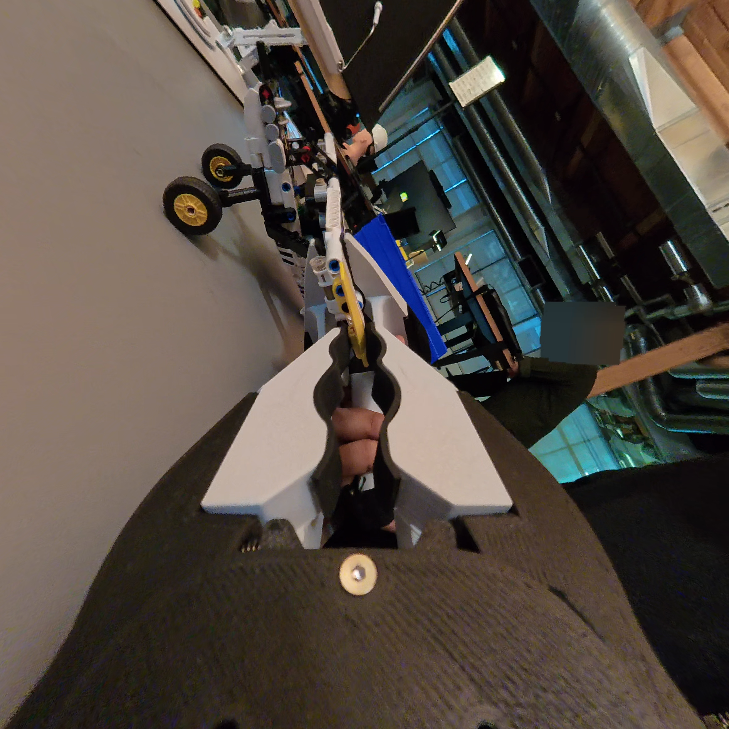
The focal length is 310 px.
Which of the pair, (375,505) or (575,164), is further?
(575,164)

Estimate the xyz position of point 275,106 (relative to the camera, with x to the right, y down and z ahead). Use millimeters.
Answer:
(-49, -141, 170)

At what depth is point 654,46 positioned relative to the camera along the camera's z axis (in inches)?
82.05

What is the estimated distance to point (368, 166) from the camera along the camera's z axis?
4.957 m

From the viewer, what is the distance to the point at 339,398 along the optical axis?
0.350 feet

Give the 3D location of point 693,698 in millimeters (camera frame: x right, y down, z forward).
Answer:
(181, 184, 171)

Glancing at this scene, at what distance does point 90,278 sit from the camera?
126 mm

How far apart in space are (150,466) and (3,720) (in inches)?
2.46

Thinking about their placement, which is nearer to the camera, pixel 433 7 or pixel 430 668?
pixel 430 668

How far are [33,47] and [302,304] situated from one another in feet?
0.709

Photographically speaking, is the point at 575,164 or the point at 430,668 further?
the point at 575,164

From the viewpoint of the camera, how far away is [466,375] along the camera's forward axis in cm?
221.5

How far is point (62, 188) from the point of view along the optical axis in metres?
0.131

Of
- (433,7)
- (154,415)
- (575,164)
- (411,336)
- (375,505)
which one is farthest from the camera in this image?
(575,164)

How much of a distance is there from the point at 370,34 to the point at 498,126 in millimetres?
5826

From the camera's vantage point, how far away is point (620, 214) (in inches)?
143.39

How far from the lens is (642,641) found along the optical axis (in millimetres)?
47

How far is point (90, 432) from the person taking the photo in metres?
0.103

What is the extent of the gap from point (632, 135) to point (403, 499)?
341.4 cm

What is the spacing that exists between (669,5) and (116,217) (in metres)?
4.112

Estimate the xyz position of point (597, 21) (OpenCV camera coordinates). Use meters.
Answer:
(1.641, -2.402, 2.180)

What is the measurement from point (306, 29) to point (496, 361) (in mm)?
1776

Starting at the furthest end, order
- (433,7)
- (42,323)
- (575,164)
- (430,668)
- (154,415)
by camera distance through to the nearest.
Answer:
(575,164) → (433,7) → (154,415) → (42,323) → (430,668)
